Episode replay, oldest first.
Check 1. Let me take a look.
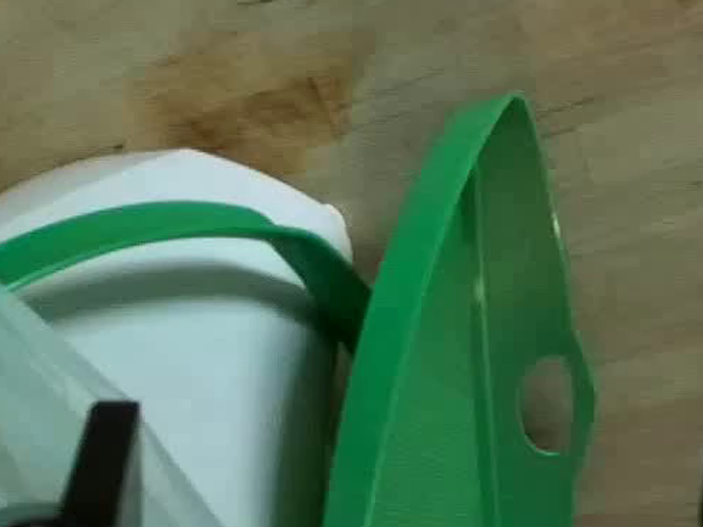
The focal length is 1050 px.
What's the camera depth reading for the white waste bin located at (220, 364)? 26.8 cm
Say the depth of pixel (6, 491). 17.9 cm
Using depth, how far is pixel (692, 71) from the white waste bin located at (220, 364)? 17.7 cm
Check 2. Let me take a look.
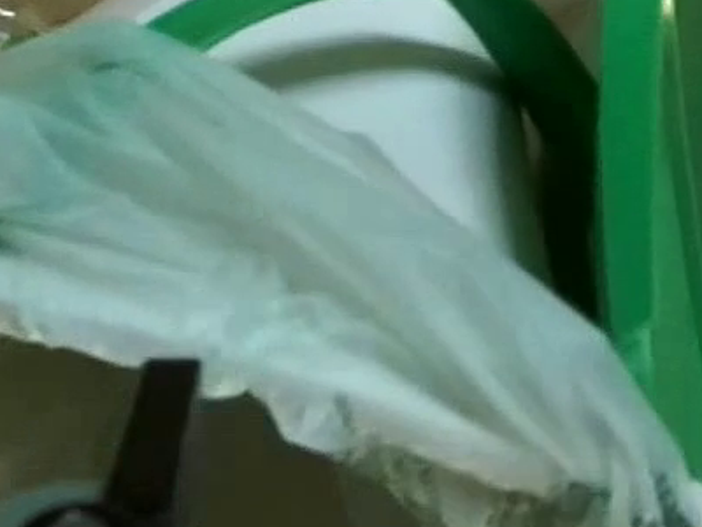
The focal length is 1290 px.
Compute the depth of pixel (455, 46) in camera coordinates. 31.0 cm
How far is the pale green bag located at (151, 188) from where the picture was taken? 20.8 cm
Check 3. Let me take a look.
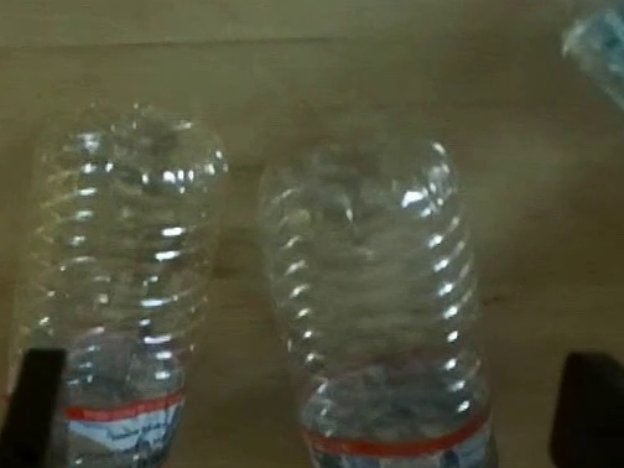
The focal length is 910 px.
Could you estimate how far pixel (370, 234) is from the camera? 33.8 cm
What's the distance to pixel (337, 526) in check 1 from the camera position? 20.3 cm
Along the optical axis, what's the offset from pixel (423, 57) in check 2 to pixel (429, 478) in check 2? -10.0 cm
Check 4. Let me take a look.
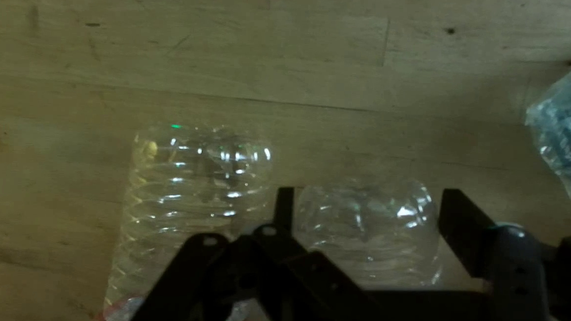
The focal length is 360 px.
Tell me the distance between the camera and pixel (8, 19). 21.4 cm
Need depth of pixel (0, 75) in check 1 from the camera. 37.5 cm
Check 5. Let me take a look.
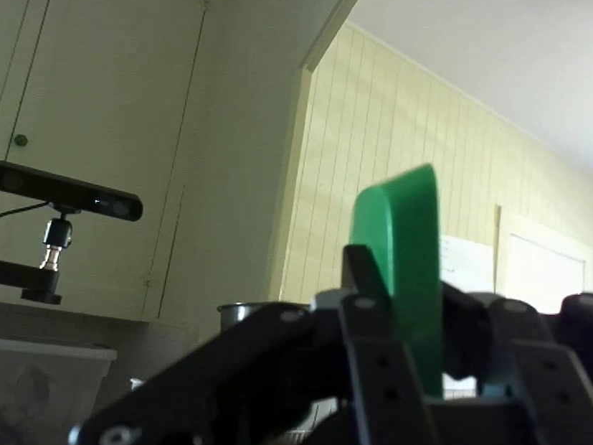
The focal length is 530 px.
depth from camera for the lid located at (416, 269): 13.8 cm
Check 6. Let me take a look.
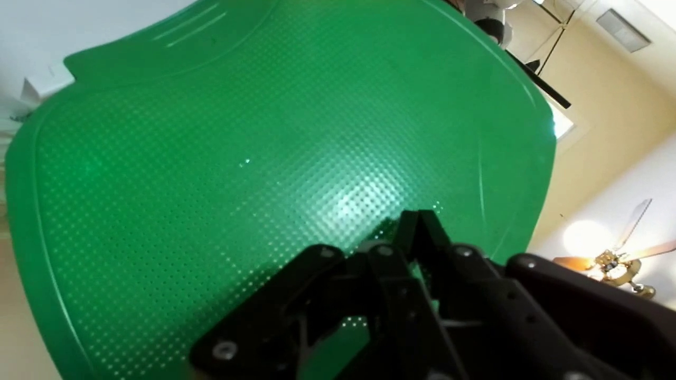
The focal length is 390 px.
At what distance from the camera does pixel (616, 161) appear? 388.9 cm
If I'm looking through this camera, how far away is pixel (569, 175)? 400.9 cm
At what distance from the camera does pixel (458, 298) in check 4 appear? 9.1 cm
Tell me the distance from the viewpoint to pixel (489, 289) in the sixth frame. 10.0 cm
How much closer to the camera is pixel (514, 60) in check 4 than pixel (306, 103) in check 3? 15.1 cm
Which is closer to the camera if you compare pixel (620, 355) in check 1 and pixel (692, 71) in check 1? pixel (692, 71) in check 1
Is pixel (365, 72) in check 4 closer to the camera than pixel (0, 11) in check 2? yes
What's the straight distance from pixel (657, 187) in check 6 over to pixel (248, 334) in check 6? 400.1 cm
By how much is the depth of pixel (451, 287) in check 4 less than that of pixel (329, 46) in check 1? 15.4 cm
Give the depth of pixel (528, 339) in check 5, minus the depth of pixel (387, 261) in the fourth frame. -7.7 cm
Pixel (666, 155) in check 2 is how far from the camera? 23.3 cm
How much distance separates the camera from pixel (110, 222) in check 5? 142.3 cm
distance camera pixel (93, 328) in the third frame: 31.1 cm
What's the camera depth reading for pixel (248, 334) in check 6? 8.9 cm
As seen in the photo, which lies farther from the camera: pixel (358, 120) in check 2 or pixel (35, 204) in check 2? pixel (358, 120) in check 2
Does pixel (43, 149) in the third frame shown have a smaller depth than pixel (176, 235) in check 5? yes
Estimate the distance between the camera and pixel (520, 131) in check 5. 338.8 cm
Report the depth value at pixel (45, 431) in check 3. 12.2 cm
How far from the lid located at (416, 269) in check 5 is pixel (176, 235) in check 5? 142.3 cm
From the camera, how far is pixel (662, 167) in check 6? 333.4 cm
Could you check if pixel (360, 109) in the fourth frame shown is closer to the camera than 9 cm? no
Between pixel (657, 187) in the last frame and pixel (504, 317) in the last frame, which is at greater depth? pixel (657, 187) in the last frame
